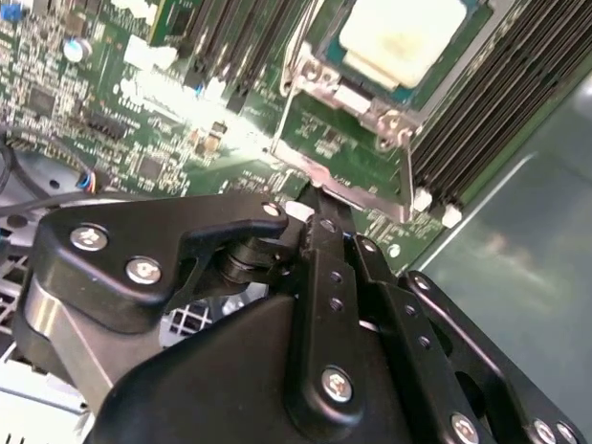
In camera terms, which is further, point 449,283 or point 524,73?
point 449,283

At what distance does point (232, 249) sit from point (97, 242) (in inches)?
1.73

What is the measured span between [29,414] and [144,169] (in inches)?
5.28

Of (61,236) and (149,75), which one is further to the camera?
(149,75)

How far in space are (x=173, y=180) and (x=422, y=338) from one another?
0.162 meters

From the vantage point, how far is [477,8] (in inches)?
6.29

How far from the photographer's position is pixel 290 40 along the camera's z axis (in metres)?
0.168

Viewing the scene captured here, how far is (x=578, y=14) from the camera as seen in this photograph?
0.532ft

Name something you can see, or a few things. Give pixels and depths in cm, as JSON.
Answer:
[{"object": "silvery cpu cover", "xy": [328, 78], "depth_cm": 17.3}, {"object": "pale cpu", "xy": [402, 32], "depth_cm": 16.0}]

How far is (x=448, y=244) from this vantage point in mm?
218

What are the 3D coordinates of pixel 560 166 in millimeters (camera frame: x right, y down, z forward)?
(121, -26, 171)

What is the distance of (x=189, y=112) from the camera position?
0.187 metres

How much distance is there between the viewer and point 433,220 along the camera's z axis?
0.220m

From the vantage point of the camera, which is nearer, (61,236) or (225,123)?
(61,236)

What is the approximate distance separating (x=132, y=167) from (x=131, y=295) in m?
0.157

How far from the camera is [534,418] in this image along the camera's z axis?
0.082 meters

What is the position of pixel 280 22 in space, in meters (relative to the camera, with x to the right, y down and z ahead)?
(-0.007, -0.087, 0.164)

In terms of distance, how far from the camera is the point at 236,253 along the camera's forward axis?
10.9 centimetres
